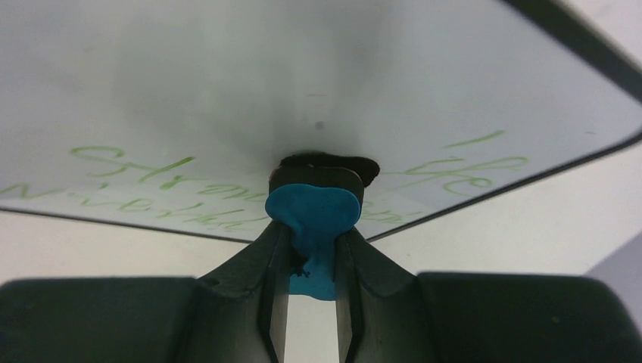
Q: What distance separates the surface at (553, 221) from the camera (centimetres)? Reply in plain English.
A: Measured from the camera, the surface at (553, 221) is 29.7 centimetres away.
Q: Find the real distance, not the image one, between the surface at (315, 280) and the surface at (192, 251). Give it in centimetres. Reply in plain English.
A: distance from the surface at (315, 280) to the surface at (192, 251) is roughly 14.0 centimetres
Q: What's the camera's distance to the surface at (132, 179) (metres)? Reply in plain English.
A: The range from the camera to the surface at (132, 179) is 0.140 metres.
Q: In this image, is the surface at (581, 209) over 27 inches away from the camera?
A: No.
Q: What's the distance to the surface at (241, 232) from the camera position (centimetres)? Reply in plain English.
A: The surface at (241, 232) is at a depth of 22.3 centimetres.
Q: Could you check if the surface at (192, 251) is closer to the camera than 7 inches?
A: No.
